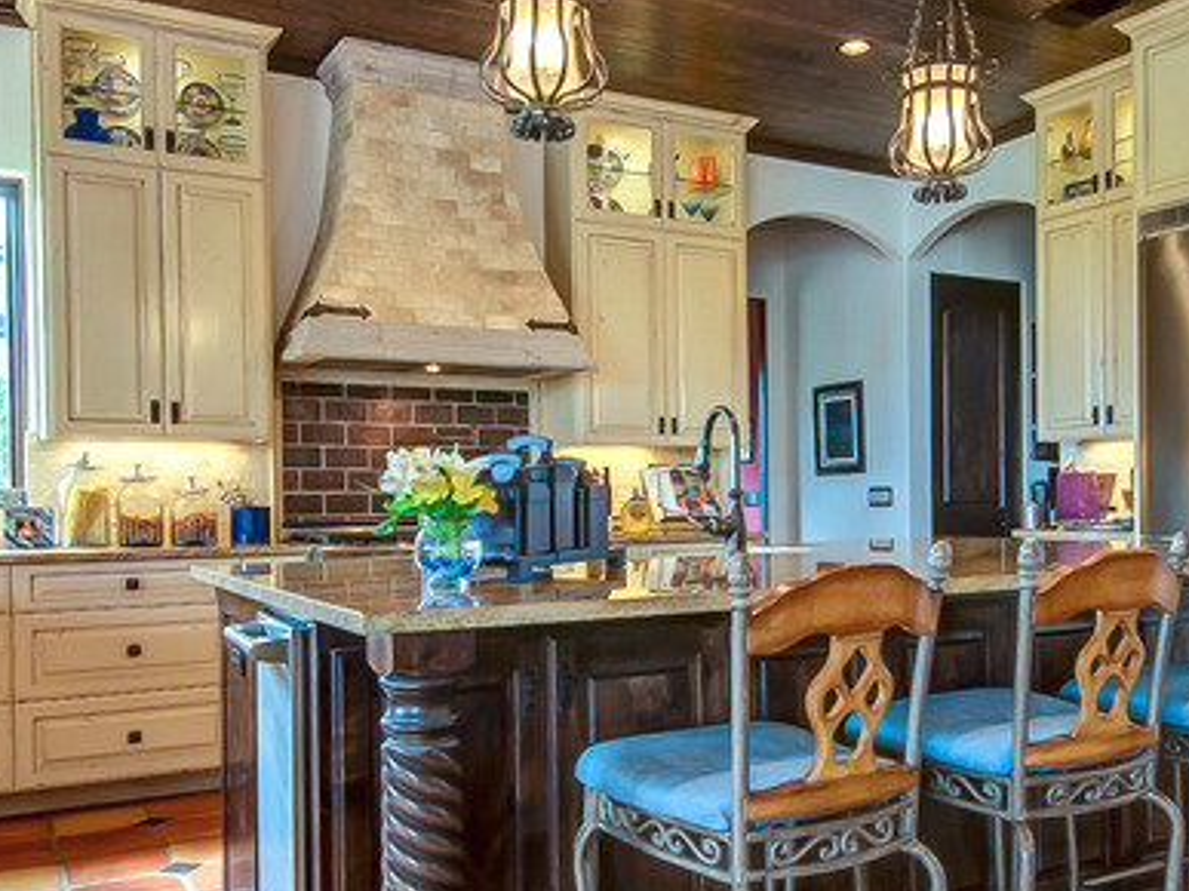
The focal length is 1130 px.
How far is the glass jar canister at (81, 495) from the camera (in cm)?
440.2
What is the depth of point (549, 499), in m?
2.29
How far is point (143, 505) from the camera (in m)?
4.53
